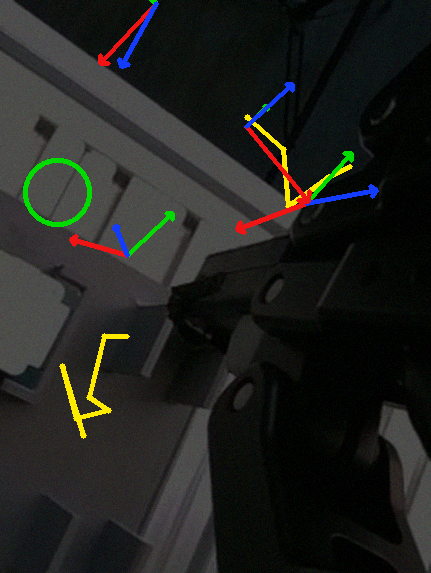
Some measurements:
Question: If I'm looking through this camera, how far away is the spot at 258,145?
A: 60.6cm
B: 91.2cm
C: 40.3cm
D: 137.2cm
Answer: D

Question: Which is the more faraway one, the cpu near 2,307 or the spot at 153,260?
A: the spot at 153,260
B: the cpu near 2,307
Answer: A

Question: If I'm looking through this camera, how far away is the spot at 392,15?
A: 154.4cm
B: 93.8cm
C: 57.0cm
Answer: A

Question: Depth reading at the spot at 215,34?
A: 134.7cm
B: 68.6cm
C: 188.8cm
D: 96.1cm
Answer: A

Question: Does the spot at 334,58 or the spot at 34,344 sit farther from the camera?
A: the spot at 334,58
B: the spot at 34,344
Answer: A

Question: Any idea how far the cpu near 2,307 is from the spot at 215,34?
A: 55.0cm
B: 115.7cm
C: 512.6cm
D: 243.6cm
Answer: B

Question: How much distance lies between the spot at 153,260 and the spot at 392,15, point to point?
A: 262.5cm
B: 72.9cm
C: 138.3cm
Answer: C

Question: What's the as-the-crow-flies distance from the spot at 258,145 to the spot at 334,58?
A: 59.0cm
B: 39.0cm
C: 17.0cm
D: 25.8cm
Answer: D

